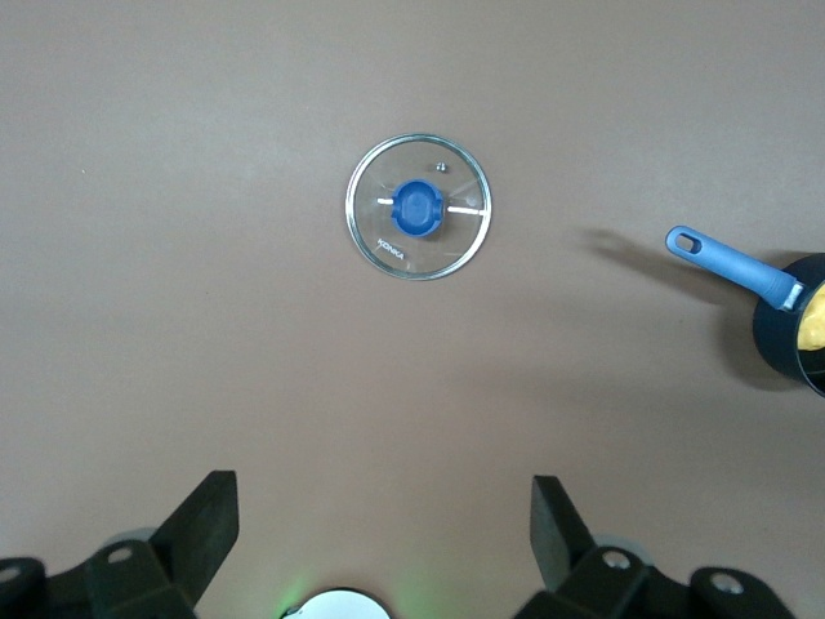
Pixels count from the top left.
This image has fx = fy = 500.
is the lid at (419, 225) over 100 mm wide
yep
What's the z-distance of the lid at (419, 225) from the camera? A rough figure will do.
approx. 545 mm
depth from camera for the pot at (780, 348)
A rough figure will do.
approx. 562 mm
